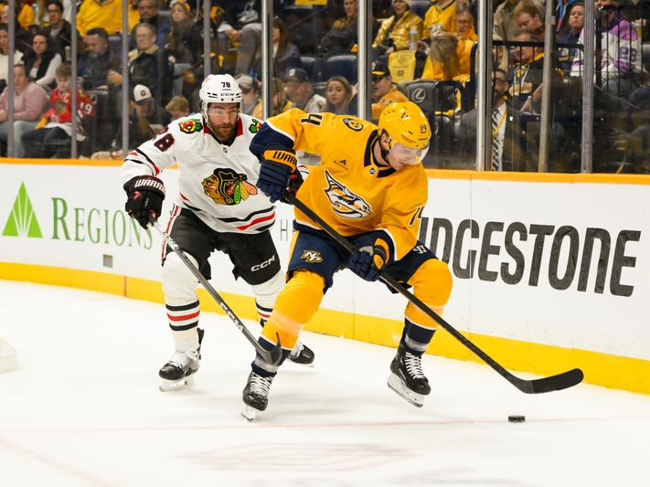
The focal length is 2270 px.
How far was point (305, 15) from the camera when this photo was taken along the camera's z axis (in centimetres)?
1334

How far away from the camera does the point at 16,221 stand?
17544 millimetres

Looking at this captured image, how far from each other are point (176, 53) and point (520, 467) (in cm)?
868

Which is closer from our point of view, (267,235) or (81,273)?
(267,235)

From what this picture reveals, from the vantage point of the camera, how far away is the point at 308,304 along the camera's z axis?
316 inches

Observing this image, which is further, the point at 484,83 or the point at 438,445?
the point at 484,83

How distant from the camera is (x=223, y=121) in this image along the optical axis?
9.17 m

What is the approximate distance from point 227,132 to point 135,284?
6416mm

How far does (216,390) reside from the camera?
370 inches

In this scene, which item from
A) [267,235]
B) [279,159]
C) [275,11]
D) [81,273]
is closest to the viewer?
[279,159]

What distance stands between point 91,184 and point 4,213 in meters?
1.72

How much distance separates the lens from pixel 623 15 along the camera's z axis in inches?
387

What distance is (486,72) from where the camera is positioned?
1118cm

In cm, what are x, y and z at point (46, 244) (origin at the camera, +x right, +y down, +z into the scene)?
(-210, 1, 1714)

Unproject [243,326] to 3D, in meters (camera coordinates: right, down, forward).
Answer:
(-0.31, 0.32, 8.67)

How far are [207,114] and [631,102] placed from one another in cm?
188

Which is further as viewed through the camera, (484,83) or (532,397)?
(484,83)

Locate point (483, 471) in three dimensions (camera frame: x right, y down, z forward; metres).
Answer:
(0.47, 0.68, 6.78)

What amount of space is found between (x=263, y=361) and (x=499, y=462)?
1.37 meters

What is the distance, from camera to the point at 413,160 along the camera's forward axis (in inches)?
321

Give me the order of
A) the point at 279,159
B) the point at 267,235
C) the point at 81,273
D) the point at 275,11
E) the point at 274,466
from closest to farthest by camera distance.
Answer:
the point at 274,466 < the point at 279,159 < the point at 267,235 < the point at 275,11 < the point at 81,273

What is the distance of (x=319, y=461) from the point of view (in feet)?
22.9

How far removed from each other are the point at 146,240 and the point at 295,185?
6693mm
